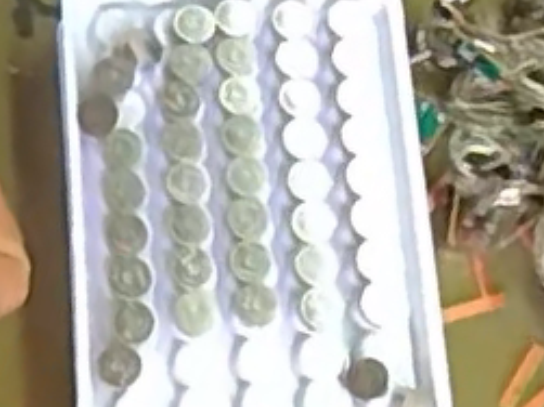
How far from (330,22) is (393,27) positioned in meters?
0.018

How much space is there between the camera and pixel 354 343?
0.315 m

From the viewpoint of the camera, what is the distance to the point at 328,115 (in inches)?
12.98

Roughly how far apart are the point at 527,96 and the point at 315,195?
8.1 cm

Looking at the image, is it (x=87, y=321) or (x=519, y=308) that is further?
(x=519, y=308)

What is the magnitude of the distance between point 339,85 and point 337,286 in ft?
0.182

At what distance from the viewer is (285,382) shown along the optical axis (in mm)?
310

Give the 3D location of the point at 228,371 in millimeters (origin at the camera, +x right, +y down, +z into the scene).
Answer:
(-11, 43, 308)

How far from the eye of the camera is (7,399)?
1.045 ft

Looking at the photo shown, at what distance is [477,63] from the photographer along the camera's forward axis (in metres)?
0.357

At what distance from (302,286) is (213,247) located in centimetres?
2.5

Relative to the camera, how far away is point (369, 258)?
12.49 inches

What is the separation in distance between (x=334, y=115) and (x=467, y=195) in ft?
0.158

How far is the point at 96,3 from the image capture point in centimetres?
33.1

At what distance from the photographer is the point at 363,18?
0.338 m

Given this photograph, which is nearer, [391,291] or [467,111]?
[391,291]

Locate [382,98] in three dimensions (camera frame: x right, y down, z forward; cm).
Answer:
(3.0, -2.9, 33.2)

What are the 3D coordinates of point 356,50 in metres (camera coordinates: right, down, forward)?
(0.023, -0.042, 0.335)

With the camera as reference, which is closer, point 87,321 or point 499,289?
point 87,321

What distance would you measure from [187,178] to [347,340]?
2.33 inches

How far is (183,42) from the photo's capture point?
1.075 ft
